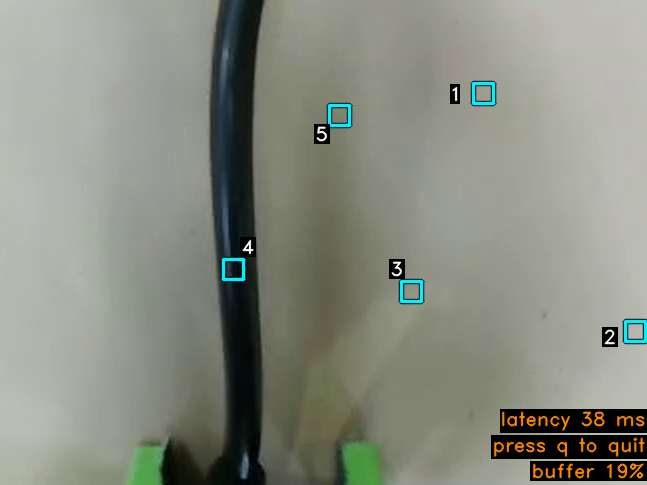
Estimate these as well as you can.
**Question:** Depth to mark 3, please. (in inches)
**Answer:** approximately 5.8 in

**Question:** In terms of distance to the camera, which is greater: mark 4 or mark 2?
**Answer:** mark 2

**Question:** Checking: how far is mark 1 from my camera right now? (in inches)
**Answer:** approximately 5.5 in

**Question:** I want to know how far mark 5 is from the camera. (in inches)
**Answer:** approximately 5.4 in

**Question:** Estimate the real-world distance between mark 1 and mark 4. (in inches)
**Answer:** approximately 2.3 in

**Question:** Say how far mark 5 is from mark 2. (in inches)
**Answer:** approximately 3.3 in

